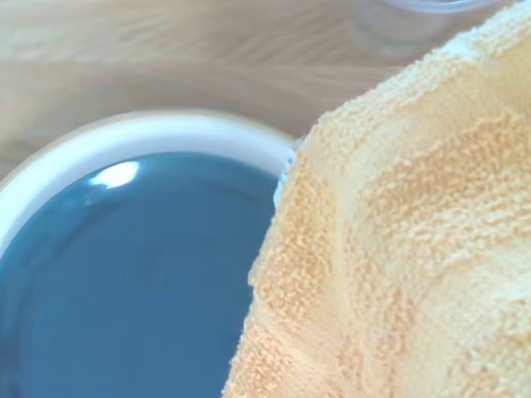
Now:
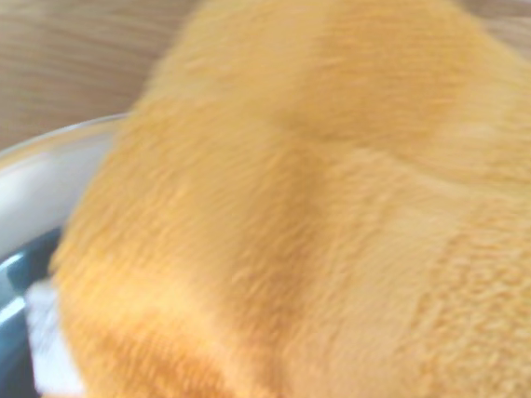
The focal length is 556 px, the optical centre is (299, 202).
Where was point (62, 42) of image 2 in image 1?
[122, 71]
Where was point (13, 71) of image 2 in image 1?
[95, 85]
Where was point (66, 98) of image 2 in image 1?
[121, 100]
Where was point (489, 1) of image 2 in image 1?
[374, 53]
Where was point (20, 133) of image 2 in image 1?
[95, 117]
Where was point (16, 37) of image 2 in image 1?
[98, 68]
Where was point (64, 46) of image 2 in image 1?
[122, 73]
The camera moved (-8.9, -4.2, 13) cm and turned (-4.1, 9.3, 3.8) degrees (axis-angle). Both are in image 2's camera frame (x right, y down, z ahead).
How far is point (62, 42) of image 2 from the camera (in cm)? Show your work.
Match in image 1: (122, 71)
Lens distortion: small
Without the rotation = (122, 71) rotated by (4.1, -9.3, -3.8) degrees = (1, 34)
Disparity in x = 1 - 62 = -61 px
Pixels from centre = 1 - 299 = -298 px
Depth = (focal length * move right - pixels from centre * move ahead) / disparity = (556 * (-8.9) - (-298) * 13) / (-61) = (-4948.4 - (-3874)) / (-61) = -1074.4 / (-61) = 17.6 cm
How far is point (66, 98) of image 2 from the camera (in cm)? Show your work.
Match in image 1: (121, 100)
Lens distortion: small
Without the rotation = (121, 100) rotated by (4.1, -9.3, -3.8) degrees = (3, 66)
Disparity in x = 3 - 66 = -63 px
Pixels from centre = 3 - 299 = -296 px
Depth = (focal length * move right - pixels from centre * move ahead) / disparity = (556 * (-8.9) - (-296) * 13) / (-63) = (-4948.4 - (-3848)) / (-63) = -1100.4 / (-63) = 17.5 cm
